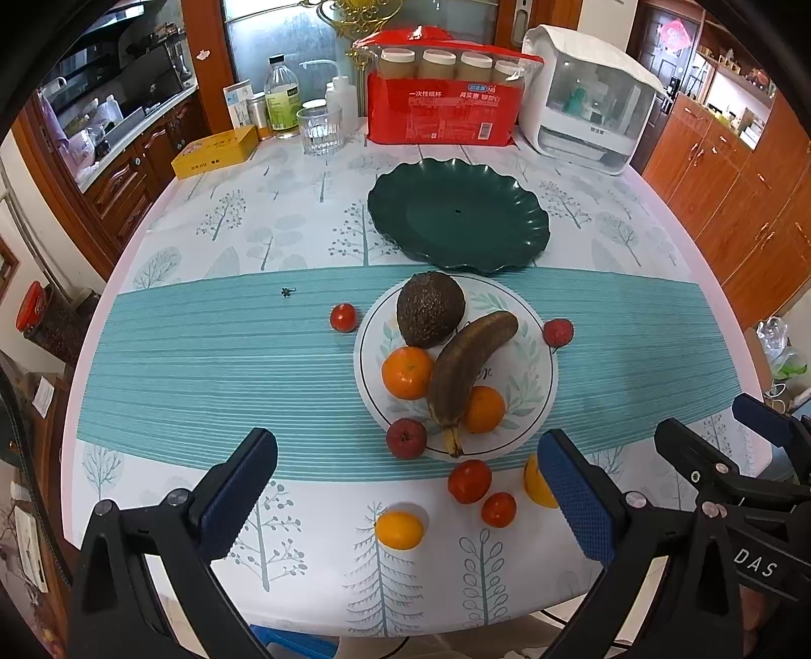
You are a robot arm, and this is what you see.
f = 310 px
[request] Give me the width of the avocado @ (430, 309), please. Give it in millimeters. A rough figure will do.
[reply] around 62 mm
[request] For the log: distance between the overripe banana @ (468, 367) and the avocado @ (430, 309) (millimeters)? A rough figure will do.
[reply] around 60 mm
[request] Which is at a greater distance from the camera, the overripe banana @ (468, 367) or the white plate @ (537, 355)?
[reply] the white plate
